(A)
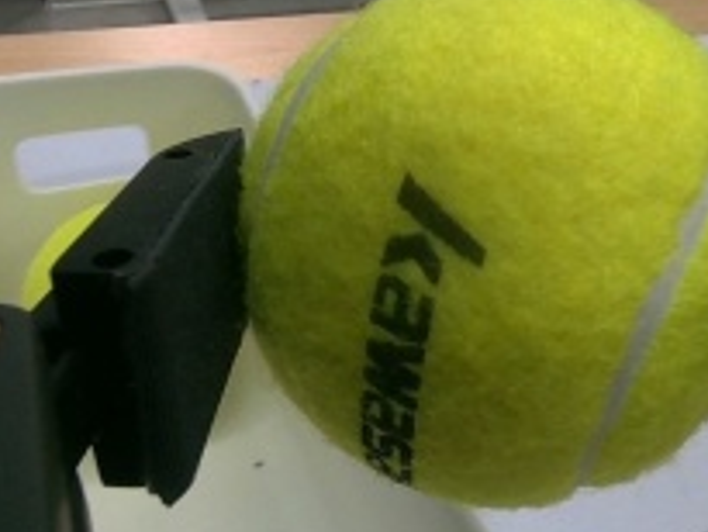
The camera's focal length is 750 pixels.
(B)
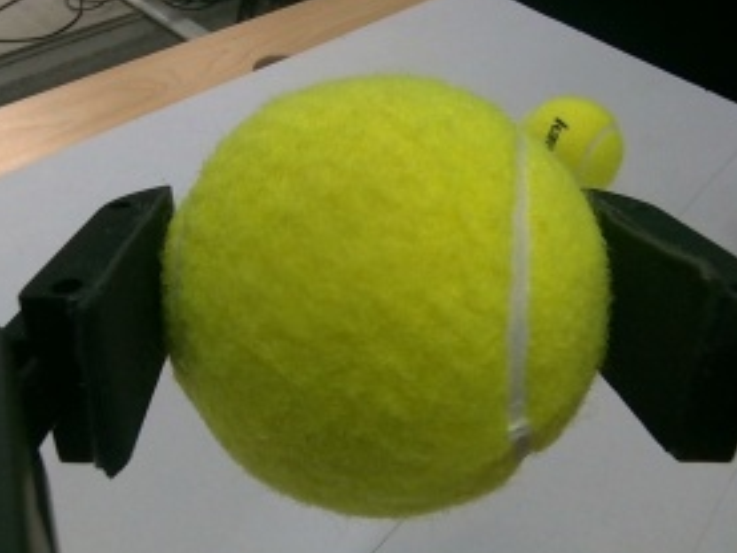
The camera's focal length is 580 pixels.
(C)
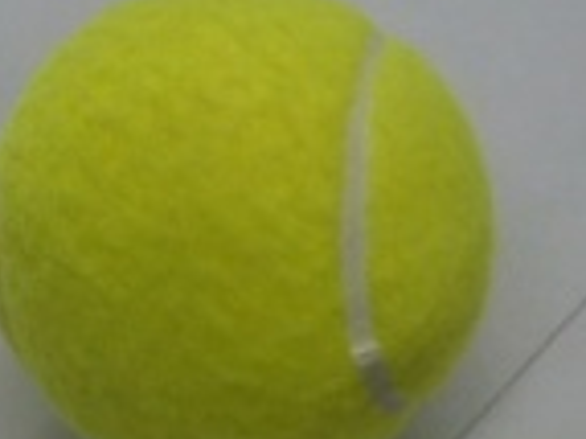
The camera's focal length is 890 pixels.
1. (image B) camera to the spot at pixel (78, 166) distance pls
The camera depth at the spot at pixel (78, 166) is 0.349 m.
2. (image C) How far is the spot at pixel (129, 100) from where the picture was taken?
The spot at pixel (129, 100) has a depth from the camera of 0.094 m.
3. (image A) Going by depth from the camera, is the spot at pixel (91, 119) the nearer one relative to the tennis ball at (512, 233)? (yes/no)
No.
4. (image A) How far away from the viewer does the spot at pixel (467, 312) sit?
Looking through the camera, the spot at pixel (467, 312) is about 0.078 m away.
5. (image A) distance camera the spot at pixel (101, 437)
The range from the camera to the spot at pixel (101, 437) is 0.085 m.
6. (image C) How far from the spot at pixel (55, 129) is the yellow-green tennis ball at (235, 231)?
As the crow flies, the yellow-green tennis ball at (235, 231) to the spot at pixel (55, 129) is 0.025 m.
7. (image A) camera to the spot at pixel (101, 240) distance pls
The spot at pixel (101, 240) is at a depth of 0.082 m.
